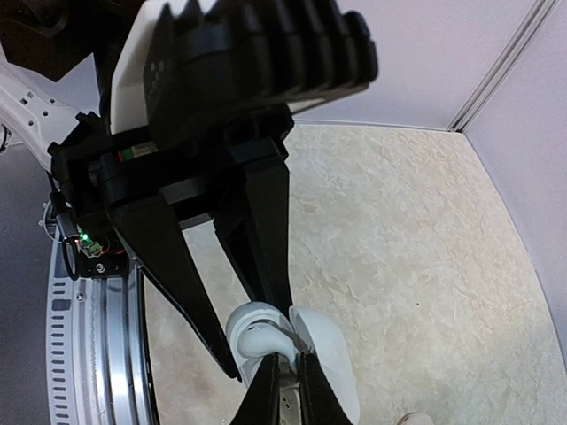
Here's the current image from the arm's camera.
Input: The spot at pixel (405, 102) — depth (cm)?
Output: It's roughly 60.8 centimetres from the lens.
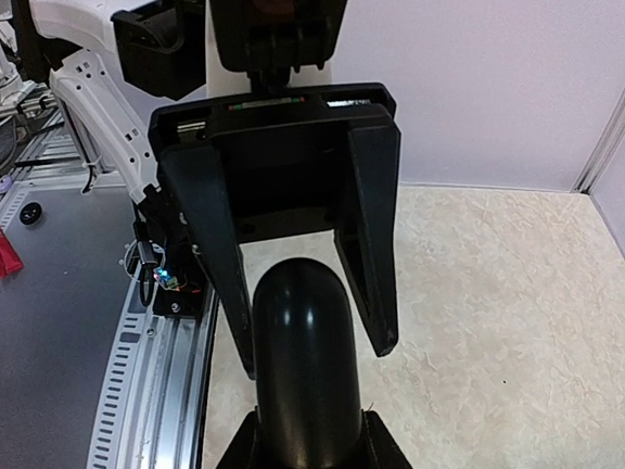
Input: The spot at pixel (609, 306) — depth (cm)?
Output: It's roughly 45.6 centimetres from the lens.
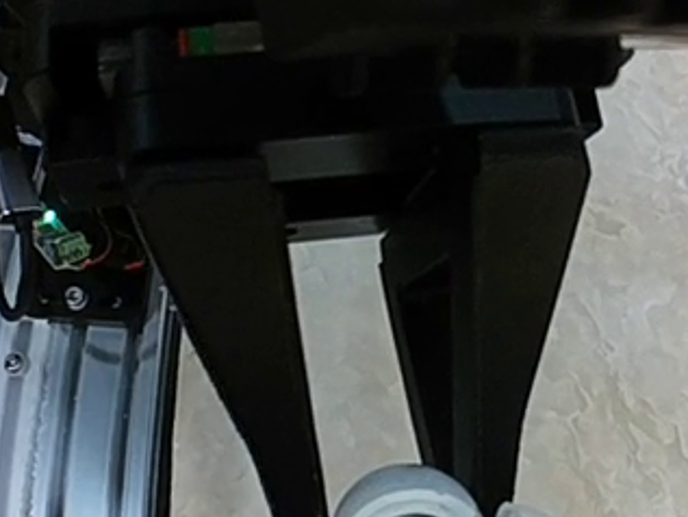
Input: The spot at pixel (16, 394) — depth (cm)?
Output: It's roughly 34.6 centimetres from the lens.
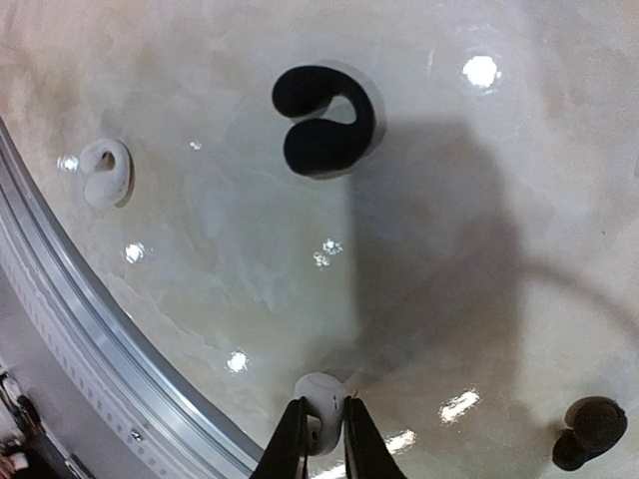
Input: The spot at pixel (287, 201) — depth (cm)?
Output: It's roughly 9.3 centimetres from the lens.
